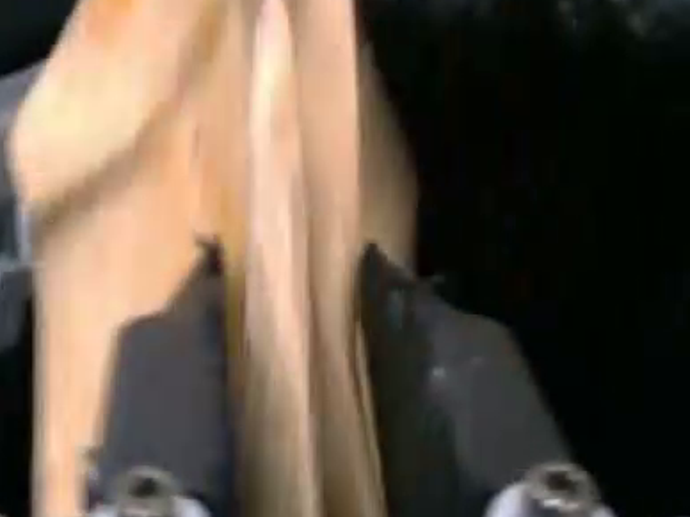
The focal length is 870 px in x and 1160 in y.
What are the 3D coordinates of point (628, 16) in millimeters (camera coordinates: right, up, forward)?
(70, 46, 234)

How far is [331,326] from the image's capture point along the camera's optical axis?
116mm

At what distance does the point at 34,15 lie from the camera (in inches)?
25.51

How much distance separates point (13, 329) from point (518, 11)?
5.73 inches

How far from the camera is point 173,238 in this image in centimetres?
13.6

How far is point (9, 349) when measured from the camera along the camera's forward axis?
0.191 metres

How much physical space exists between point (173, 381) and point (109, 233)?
0.052m

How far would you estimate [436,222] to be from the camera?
10.77 inches

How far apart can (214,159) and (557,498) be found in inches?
2.70

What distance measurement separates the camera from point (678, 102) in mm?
238

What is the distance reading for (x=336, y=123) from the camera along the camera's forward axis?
0.408 feet

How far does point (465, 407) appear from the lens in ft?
0.315

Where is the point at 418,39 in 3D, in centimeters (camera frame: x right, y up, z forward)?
(1.9, 4.5, 24.7)

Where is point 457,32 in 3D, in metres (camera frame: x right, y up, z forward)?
(0.030, 0.046, 0.246)

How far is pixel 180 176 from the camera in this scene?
0.137 meters
